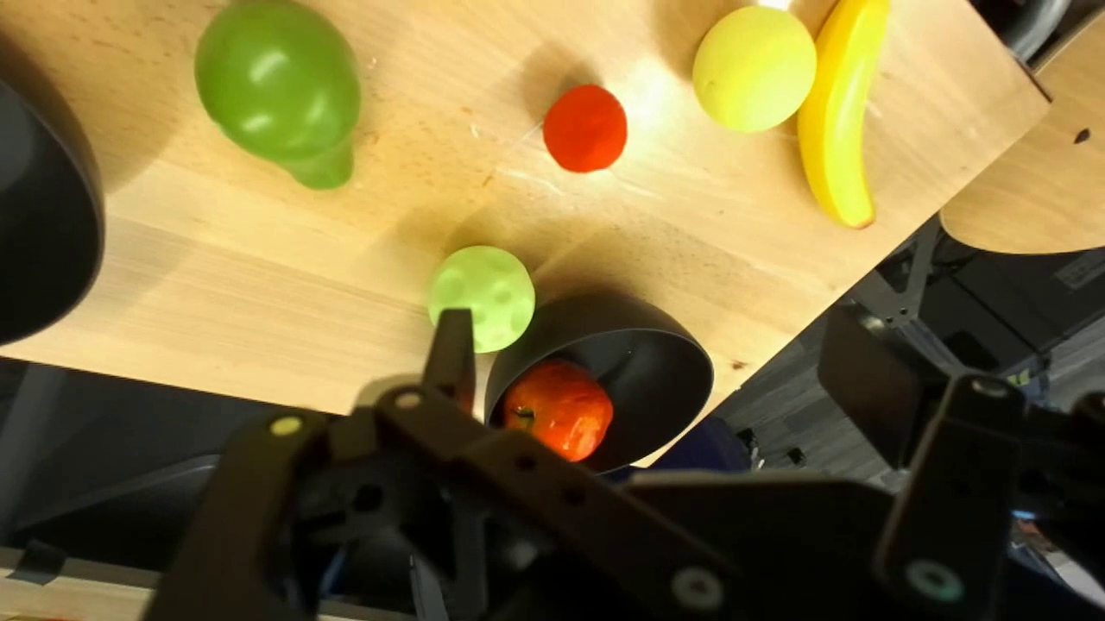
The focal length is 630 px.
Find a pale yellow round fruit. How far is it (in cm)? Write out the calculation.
Pixel: (754, 69)
Endpoints: (694, 59), (813, 80)
Apparent size = √((813 - 694)² + (80 - 59)²) = 121 px
Real size ≈ 6.0 cm
Distance from the camera = focal length × real size / apparent size = 630 × 6.0 / 121 = 31.2 cm
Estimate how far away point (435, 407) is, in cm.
10.9
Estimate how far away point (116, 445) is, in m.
1.229
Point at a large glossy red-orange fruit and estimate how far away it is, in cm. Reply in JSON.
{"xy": [557, 409], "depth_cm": 44.7}
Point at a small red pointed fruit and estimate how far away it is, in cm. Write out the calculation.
Pixel: (586, 128)
Endpoints: (556, 160), (616, 100)
Apparent size = √((616 - 556)² + (160 - 100)²) = 85 px
Real size ≈ 4.3 cm
Distance from the camera = focal length × real size / apparent size = 630 × 4.3 / 85 = 31.9 cm
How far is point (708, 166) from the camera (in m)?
0.405
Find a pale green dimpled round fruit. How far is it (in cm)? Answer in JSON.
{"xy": [488, 289], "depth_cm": 36.4}
